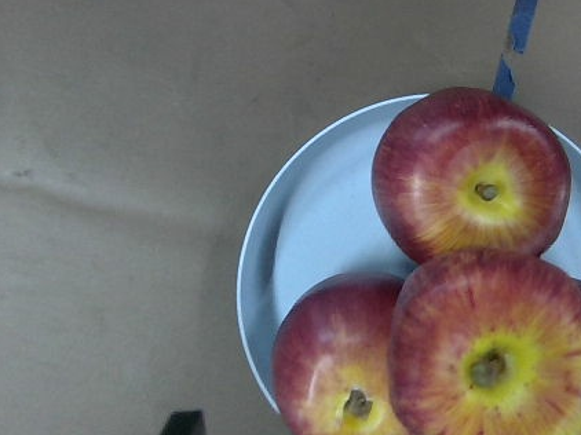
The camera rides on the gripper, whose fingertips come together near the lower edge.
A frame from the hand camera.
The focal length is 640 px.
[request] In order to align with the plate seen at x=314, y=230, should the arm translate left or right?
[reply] I'd say left.
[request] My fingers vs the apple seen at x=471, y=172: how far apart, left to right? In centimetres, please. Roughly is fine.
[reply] Maybe 3 cm right.
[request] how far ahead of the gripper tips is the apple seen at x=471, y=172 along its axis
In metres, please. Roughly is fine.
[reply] 0.08 m along the approach axis.
